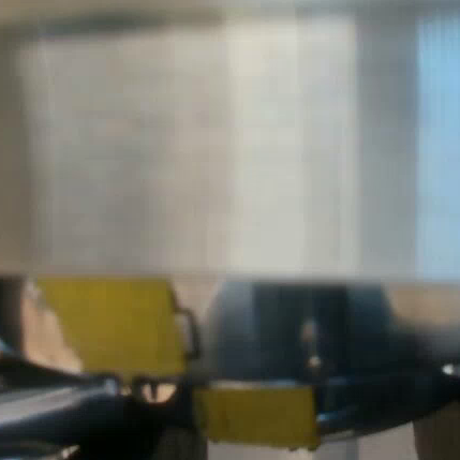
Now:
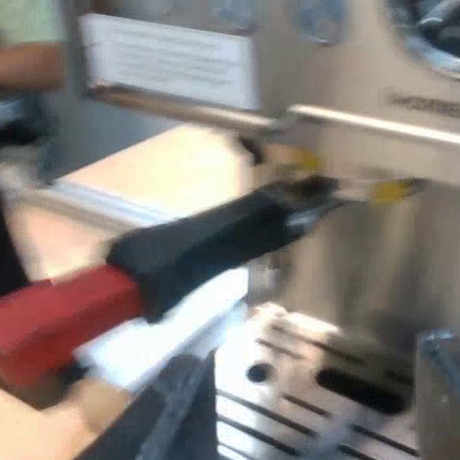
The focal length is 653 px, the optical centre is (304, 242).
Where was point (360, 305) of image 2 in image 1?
out of view
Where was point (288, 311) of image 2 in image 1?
out of view
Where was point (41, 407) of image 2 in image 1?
out of view
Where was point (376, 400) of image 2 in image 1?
out of view
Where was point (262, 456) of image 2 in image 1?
out of view
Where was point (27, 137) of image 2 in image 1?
out of view
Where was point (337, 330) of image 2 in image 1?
out of view
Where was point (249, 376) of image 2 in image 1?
out of view
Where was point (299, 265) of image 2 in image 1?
out of view
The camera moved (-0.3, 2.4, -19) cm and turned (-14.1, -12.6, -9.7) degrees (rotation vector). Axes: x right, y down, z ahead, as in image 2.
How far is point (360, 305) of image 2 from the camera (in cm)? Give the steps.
Same point in image 1: out of view, so can't triangulate
Estimated depth ≈ 39.7 cm
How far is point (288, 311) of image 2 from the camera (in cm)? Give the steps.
Same point in image 1: out of view, so can't triangulate
Estimated depth ≈ 42.7 cm
